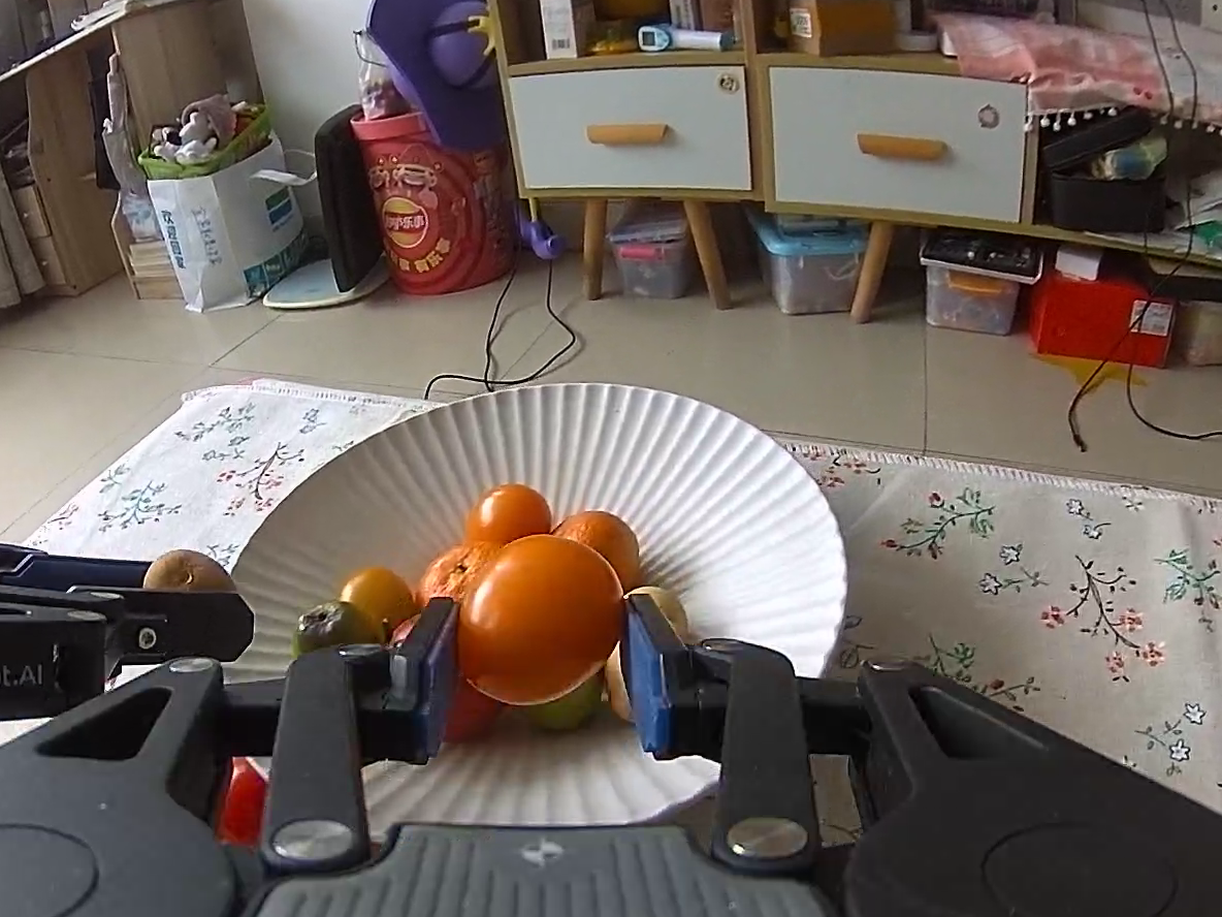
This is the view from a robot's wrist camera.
Q1. I'd like to know the width of the orange tomato at x=542, y=618. [inches]
A1. 1.1

Q2. Looking at this photo, what's the depth of the plate, in inches?
A2. 10.3

